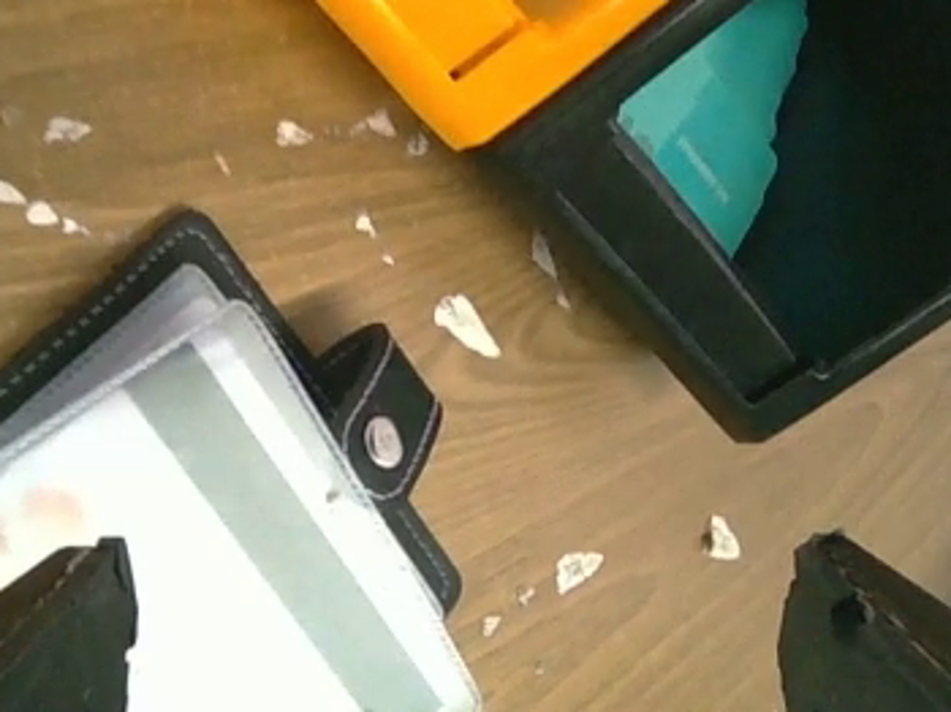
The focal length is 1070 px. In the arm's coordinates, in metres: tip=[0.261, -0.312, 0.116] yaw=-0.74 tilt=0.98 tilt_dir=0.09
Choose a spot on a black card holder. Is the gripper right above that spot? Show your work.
Black card holder: pixel (370, 392)
Going straight down, the gripper lands at: (8, 552)
Gap right in the image ≈ 0.058 m
Gap up in the image ≈ 0.025 m
Image right, in the arm's axes = (cos(yaw), sin(yaw)) = (cos(-0.74), sin(-0.74)) = (0.738, -0.674)
Image up, in the arm's axes = (-sin(yaw), cos(yaw)) = (0.674, 0.738)
Move = gap right * image right + gap up * image up = 0.058 * (0.738, -0.674) + 0.025 * (0.674, 0.738) = (0.060, -0.021) m
Target = tip + move = (0.261, -0.312) + (0.060, -0.021) = (0.321, -0.333) m
Length of the move = sqrt(0.060^2 + (-0.021)^2) = 0.064 m
Lined up (within 0.02 m)? 0.064 >= 0.02, so no
